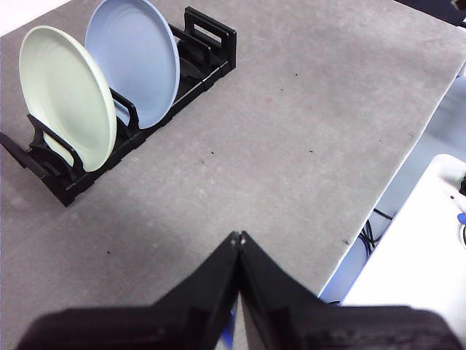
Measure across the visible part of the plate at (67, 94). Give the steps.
Real size: about 18.4 cm
Opposite edges: (22, 44), (115, 140)
Size in the image = sqrt((115 - 22)^2 + (140 - 44)^2) = 134 px
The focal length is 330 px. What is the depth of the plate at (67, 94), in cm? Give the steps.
Depth = focal length * real size / size in the image = 330 * 18.4 / 134 = 45.3 cm
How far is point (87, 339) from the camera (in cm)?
5.1
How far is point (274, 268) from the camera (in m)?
0.098
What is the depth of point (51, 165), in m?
0.498
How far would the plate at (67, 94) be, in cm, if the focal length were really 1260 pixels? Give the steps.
Depth = focal length * real size / size in the image = 1260 * 18.4 / 134 = 173.0 cm
